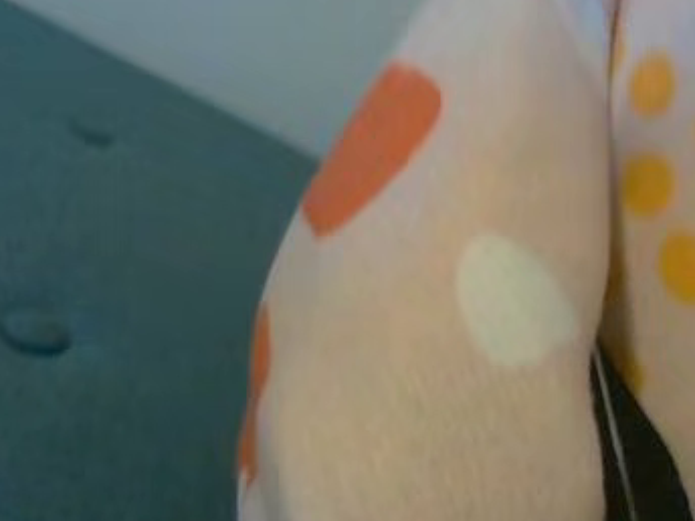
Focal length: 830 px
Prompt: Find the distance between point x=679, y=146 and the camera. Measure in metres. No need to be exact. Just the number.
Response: 0.09

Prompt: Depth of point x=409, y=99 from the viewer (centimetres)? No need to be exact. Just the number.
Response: 9

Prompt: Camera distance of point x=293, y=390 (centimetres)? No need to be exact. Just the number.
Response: 7

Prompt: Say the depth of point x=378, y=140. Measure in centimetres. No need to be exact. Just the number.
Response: 9

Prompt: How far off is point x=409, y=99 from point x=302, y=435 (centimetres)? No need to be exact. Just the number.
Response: 4

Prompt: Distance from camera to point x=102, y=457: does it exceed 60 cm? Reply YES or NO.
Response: NO.

